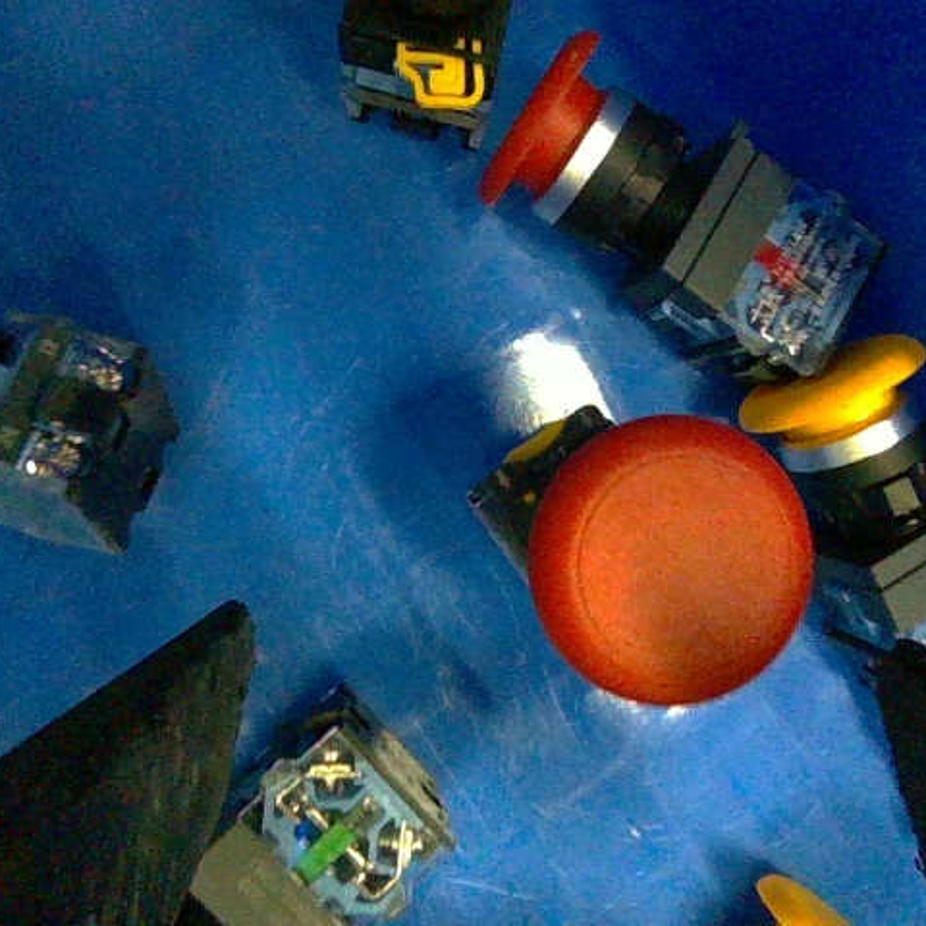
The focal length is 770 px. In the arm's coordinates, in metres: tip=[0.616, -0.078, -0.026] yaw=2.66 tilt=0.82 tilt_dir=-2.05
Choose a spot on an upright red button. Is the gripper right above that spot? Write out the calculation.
Upright red button: pixel (672, 556)
Where the gripper would land: (563, 636)
Error right in the picture ≈ 0.011 m
Error up in the picture ≈ 0.008 m
Picture right, in the arm's axes = (cos(yaw), sin(yaw)) = (cos(2.66), sin(2.66)) = (-0.886, 0.463)
Picture up, in the arm's axes = (-sin(yaw), cos(yaw)) = (-0.463, -0.886)
Move = error right · picture right + error up · picture up = 0.011 · (-0.886, 0.463) + 0.008 · (-0.463, -0.886) = (-0.013, -0.002) m
Target = tip + move = (0.616, -0.078) + (-0.013, -0.002) = (0.603, -0.080) m
Distance to move = √((-0.013)² + (-0.002)²) = 0.013 m
Lined up (within 0.02 m)? 0.013 < 0.02, so yes
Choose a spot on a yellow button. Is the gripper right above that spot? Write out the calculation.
Yellow button: pixel (836, 386)
Where the gripper would land: (563, 636)
Error right in the picture ≈ 0.054 m
Error up in the picture ≈ 0.048 m
Picture right, in the arm's axes = (cos(yaw), sin(yaw)) = (cos(2.66), sin(2.66)) = (-0.886, 0.463)
Picture up, in the arm's axes = (-sin(yaw), cos(yaw)) = (-0.463, -0.886)
Move = error right · picture right + error up · picture up = 0.054 · (-0.886, 0.463) + 0.048 · (-0.463, -0.886) = (-0.070, -0.018) m
Target = tip + move = (0.616, -0.078) + (-0.070, -0.018) = (0.546, -0.096) m
Distance to move = √((-0.070)² + (-0.018)²) = 0.072 m
Lined up (within 0.02 m)? 0.072 ≥ 0.02, so no
